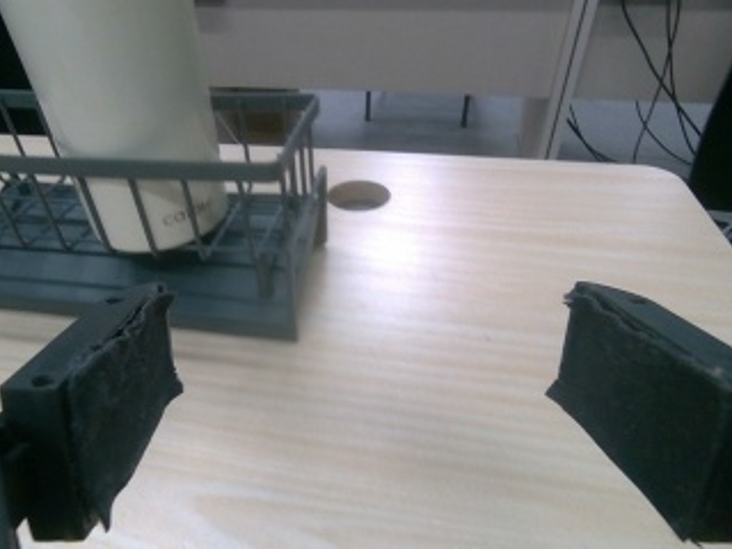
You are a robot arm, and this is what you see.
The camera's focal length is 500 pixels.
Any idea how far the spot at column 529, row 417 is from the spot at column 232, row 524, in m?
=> roughly 0.141 m
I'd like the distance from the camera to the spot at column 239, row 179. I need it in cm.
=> roughly 21.3 cm
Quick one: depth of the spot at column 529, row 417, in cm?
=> roughly 23.9 cm
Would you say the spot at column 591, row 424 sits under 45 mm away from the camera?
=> no
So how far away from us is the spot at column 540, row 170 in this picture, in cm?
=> roughly 43.6 cm
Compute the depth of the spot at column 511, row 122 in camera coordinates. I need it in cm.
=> roughly 218.2 cm
